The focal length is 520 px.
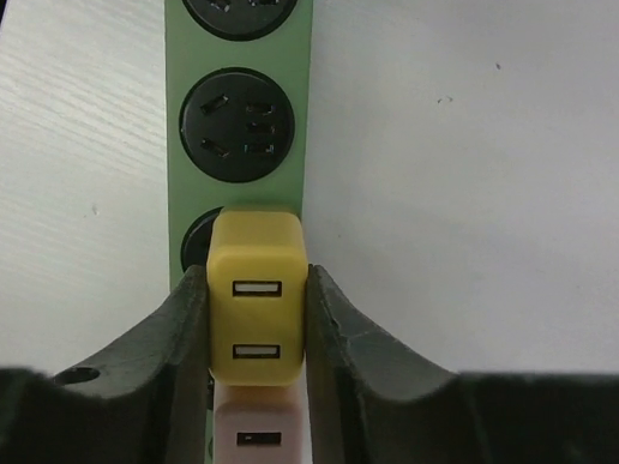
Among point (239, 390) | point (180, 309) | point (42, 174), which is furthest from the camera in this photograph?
point (42, 174)

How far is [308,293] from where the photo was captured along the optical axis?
125mm

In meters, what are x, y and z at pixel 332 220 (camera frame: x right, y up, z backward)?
(0.009, 0.005, -0.208)

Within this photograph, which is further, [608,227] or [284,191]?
[608,227]

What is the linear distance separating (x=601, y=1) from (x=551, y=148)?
5.4 centimetres

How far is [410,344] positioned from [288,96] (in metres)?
0.123

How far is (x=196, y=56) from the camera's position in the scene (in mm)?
156

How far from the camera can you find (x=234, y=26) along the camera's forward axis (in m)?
0.153

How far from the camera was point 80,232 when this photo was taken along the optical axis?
19.9 cm

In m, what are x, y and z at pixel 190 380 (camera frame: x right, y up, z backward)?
(-0.021, -0.026, -0.089)

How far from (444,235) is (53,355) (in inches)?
6.75

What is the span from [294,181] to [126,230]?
0.247ft

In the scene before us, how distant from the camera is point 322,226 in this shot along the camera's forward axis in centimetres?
20.8

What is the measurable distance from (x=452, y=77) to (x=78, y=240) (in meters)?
0.157

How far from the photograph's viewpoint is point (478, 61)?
0.195m

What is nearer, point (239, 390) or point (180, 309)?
point (180, 309)

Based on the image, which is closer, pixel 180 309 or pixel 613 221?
pixel 180 309

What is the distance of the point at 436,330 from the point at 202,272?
0.422 feet

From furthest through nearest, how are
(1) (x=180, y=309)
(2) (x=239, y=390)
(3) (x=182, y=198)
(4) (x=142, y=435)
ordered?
(3) (x=182, y=198), (2) (x=239, y=390), (1) (x=180, y=309), (4) (x=142, y=435)

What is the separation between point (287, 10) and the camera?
0.506 feet

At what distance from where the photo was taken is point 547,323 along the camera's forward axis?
23.3 cm

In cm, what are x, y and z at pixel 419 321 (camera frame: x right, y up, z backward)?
(4.6, -3.8, -22.6)

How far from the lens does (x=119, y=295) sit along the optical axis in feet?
0.685
